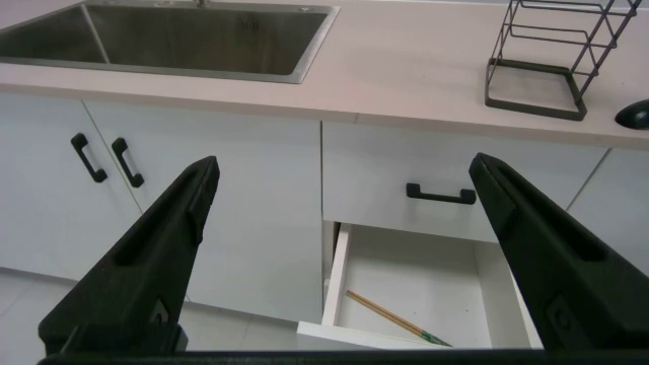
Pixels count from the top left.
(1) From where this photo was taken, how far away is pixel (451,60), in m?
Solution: around 0.569 m
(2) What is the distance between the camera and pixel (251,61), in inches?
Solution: around 34.6 in
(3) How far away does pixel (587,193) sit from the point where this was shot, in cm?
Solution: around 47.4 cm
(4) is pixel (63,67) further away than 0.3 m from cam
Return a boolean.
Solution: true
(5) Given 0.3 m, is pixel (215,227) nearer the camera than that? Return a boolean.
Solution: false
